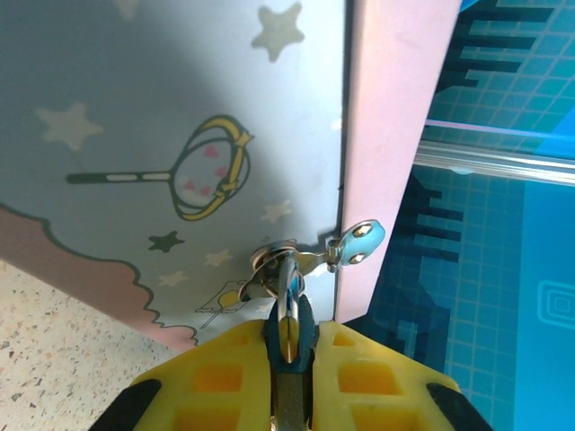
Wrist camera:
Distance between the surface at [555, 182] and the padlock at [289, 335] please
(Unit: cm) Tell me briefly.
Estimated: 81.6 cm.
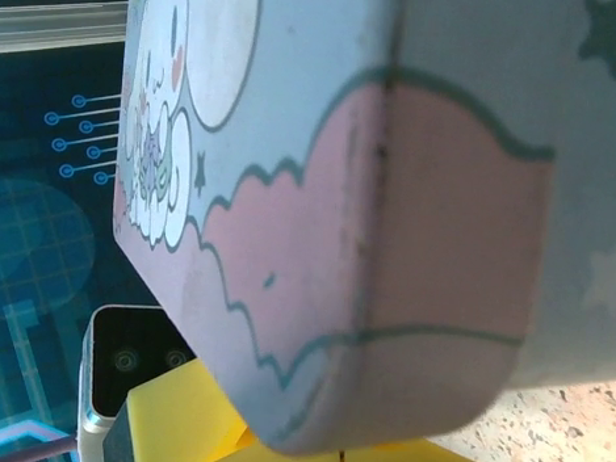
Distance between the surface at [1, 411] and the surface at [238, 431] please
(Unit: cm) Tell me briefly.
Estimated: 67.5 cm.
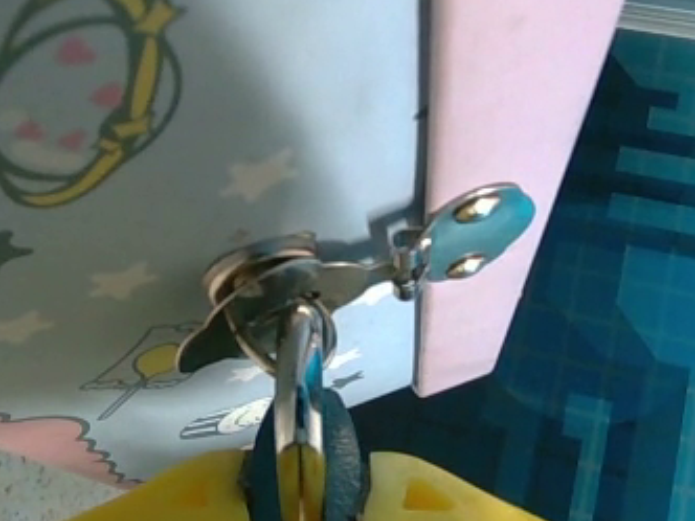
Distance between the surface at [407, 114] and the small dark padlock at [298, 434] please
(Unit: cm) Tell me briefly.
Estimated: 3.0 cm.
